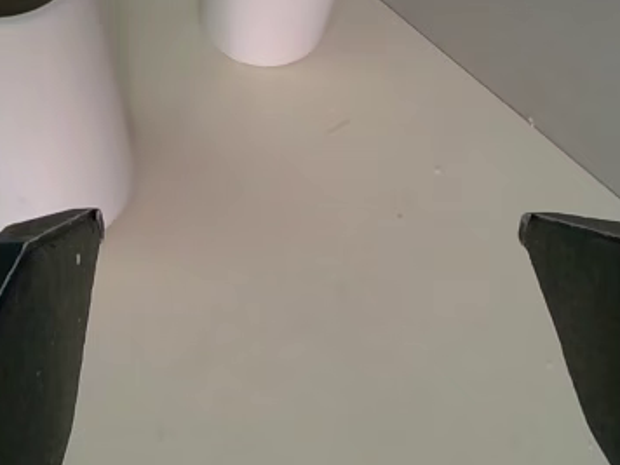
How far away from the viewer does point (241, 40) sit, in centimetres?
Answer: ~37.6cm
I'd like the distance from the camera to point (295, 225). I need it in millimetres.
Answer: ~358mm
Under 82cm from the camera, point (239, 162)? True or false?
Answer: true
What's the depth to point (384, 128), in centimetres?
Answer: ~40.3cm
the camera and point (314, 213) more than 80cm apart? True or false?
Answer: false
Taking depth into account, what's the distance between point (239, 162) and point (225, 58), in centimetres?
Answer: ~7.2cm
